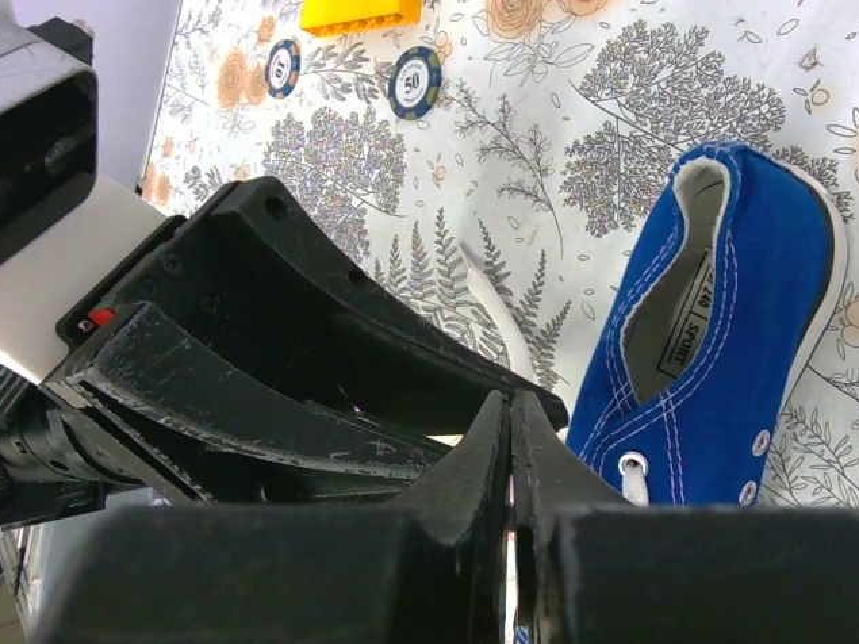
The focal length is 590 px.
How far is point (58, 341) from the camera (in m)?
0.136
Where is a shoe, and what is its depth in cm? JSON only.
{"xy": [731, 284], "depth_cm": 15.8}
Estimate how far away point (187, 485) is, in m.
0.154
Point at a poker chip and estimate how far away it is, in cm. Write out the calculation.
Location: (415, 80)
Edge pixels: (404, 118), (427, 48)
Size in the image = √((427 − 404)² + (118 − 48)²) = 74 px
Real size ≈ 3.9 cm
Depth = focal length × real size ÷ size in the image = 590 × 3.9 ÷ 74 = 31.1 cm
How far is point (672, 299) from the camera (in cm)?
18.1
